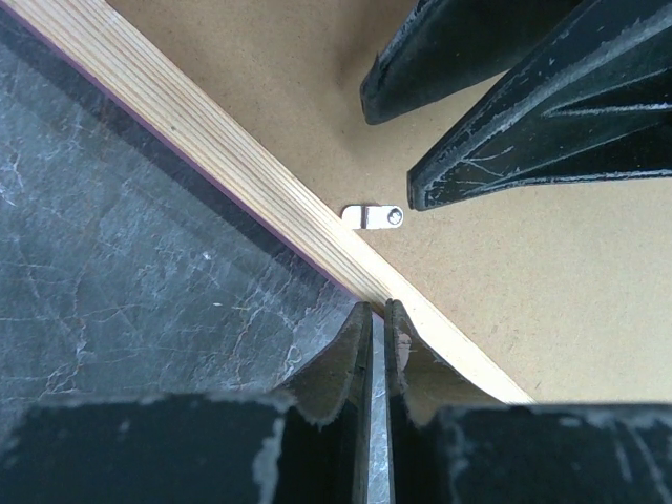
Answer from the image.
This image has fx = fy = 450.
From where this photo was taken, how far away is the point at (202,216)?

Around 140 millimetres.

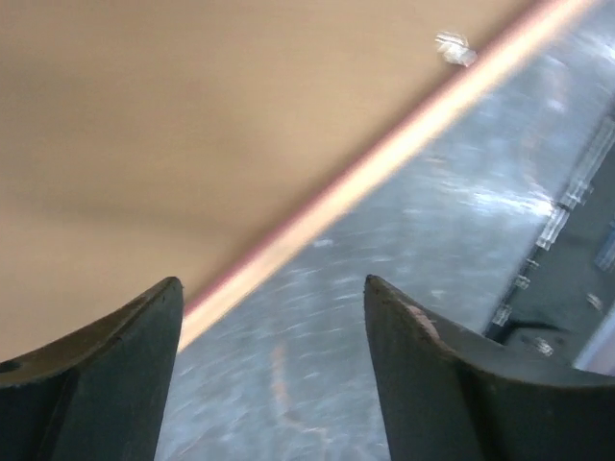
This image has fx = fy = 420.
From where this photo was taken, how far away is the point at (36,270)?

Around 193 millimetres.

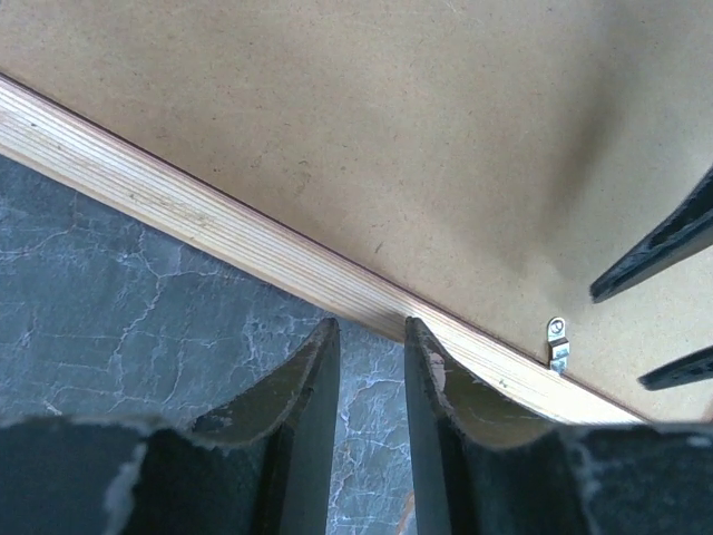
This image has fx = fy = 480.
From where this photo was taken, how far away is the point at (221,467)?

Around 44 millimetres.

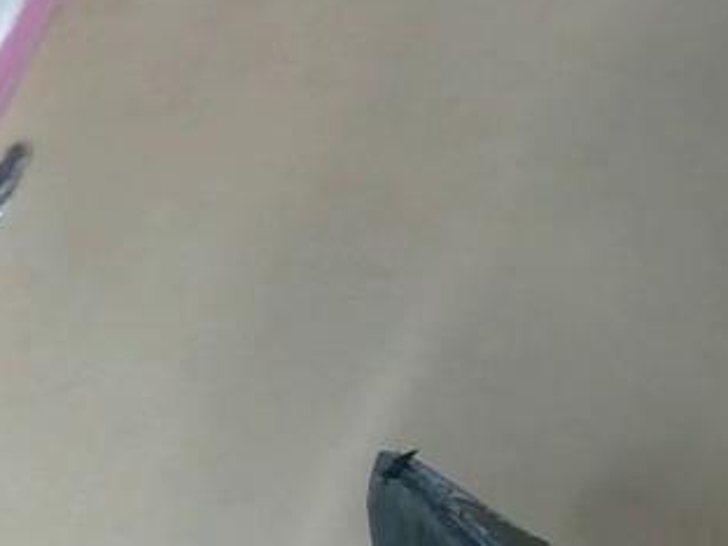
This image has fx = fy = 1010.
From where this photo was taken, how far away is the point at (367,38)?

Around 239 millimetres.

